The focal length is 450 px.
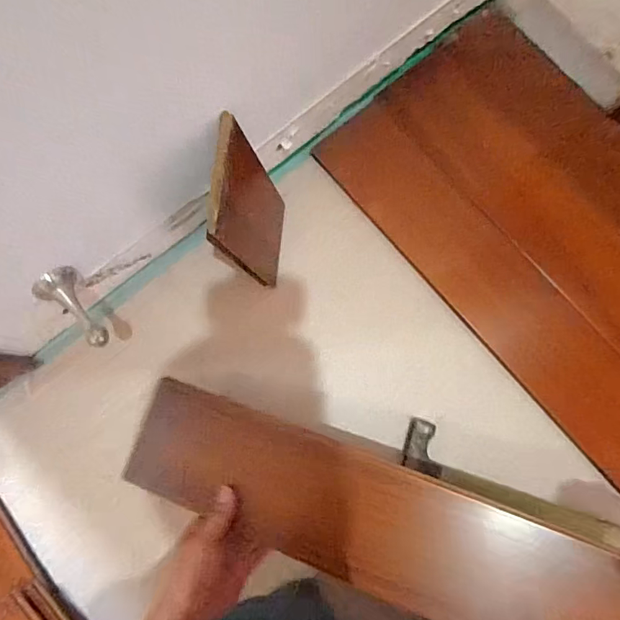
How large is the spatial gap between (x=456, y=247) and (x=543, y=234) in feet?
0.425

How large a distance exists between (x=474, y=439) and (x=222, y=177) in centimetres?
47.7

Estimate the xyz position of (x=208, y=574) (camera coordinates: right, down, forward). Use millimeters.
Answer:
(-104, 271, 461)

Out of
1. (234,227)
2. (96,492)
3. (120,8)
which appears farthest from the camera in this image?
(96,492)

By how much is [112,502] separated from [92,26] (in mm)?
595

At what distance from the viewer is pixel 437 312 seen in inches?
25.23

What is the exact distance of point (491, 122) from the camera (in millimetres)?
688

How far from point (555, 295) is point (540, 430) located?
186mm

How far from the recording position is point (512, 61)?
2.301ft

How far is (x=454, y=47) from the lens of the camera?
70.7 cm

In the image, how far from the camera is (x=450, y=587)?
0.470 meters

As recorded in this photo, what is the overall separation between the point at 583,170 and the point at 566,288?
6.81 inches

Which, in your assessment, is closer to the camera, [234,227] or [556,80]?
[234,227]

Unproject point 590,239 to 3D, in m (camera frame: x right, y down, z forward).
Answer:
(0.396, -0.100, 0.653)

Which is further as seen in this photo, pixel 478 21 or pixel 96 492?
pixel 478 21

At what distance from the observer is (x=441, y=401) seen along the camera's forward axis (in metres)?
0.635

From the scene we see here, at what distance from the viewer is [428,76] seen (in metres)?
0.703

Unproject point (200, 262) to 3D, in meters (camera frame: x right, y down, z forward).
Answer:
(-0.152, -0.066, 0.625)

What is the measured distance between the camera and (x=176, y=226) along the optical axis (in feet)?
2.001

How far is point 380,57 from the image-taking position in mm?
603

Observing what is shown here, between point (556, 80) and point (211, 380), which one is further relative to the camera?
point (556, 80)

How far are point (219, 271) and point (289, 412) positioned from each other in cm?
21.7

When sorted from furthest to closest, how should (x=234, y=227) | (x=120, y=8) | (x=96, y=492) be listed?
(x=96, y=492) → (x=120, y=8) → (x=234, y=227)
